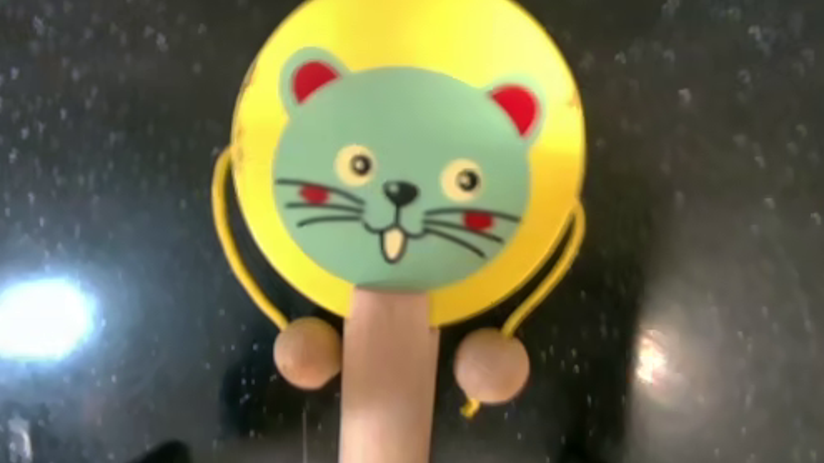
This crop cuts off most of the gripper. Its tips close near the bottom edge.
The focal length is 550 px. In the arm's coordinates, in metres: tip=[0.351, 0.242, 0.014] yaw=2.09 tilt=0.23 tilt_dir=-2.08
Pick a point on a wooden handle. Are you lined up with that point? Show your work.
Wooden handle: pixel (378, 433)
Spot straight below the gripper: (385, 455)
Error right in the picture ≈ 0.000 m
Error up in the picture ≈ 0.013 m
Picture right, in the arm's axes = (cos(yaw), sin(yaw)) = (cos(2.09), sin(2.09)) = (-0.496, 0.868)
Picture up, in the arm's axes = (-sin(yaw), cos(yaw)) = (-0.868, -0.496)
Move = error right × picture right + error up × picture up = 0.000 × (-0.496, 0.868) + 0.013 × (-0.868, -0.496) = (-0.011, -0.006) m
Target = tip + move = (0.351, 0.242) + (-0.011, -0.006) = (0.340, 0.236) m
Distance to move = √((-0.011)² + (-0.006)²) = 0.013 m
Lined up (within 0.02 m)? 0.013 < 0.02, so yes
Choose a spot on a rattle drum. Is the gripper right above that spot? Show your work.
Rattle drum: pixel (403, 159)
Spot straight below the gripper: (385, 455)
Error right in the picture ≈ 0.002 m
Error up in the picture ≈ 0.053 m
Picture right, in the arm's axes = (cos(yaw), sin(yaw)) = (cos(2.09), sin(2.09)) = (-0.496, 0.868)
Picture up, in the arm's axes = (-sin(yaw), cos(yaw)) = (-0.868, -0.496)
Move = error right × picture right + error up × picture up = 0.002 × (-0.496, 0.868) + 0.053 × (-0.868, -0.496) = (-0.047, -0.025) m
Target = tip + move = (0.351, 0.242) + (-0.047, -0.025) = (0.304, 0.217) m
Distance to move = √((-0.047)² + (-0.025)²) = 0.053 m
Lined up (within 0.02 m)? 0.053 ≥ 0.02, so no
